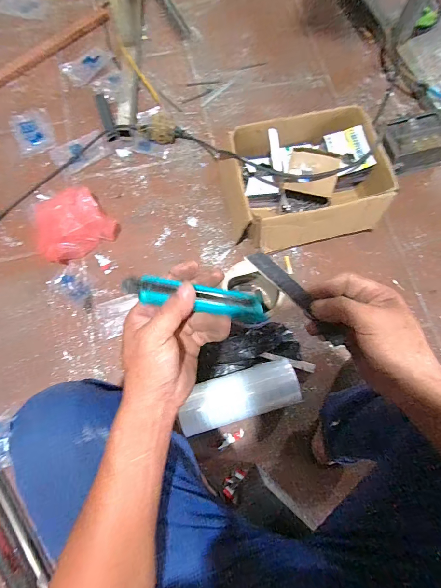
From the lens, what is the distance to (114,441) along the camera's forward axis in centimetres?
28.2

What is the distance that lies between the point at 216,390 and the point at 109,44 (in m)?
1.100

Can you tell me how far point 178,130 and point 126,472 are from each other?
0.891 meters

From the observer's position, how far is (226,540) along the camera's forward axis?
371 millimetres

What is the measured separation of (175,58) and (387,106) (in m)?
0.654

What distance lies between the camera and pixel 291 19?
3.380ft

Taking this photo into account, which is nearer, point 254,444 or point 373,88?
point 254,444

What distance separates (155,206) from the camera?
85.7 centimetres

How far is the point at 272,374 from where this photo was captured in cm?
66.0

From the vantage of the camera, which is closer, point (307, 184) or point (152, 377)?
point (152, 377)

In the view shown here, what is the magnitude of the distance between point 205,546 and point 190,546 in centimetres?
1.9

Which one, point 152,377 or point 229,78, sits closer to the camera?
point 152,377

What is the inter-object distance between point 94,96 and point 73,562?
3.532ft

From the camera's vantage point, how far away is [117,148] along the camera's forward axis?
89.0 centimetres

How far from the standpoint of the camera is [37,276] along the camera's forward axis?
77.9 cm

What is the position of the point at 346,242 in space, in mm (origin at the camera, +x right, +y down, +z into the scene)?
(325, -133, 820)

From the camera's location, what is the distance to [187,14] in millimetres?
1015

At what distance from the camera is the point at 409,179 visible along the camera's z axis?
848 millimetres

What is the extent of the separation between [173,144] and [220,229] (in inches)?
11.72

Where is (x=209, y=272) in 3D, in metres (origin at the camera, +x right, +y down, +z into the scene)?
(-0.012, -0.022, 0.332)

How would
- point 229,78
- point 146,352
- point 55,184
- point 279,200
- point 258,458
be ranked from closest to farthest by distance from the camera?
point 146,352 < point 258,458 < point 279,200 < point 55,184 < point 229,78

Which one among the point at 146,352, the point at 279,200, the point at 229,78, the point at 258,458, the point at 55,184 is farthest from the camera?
the point at 229,78

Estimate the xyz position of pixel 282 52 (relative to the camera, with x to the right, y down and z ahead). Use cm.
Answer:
(19.6, -76.2, 100.3)
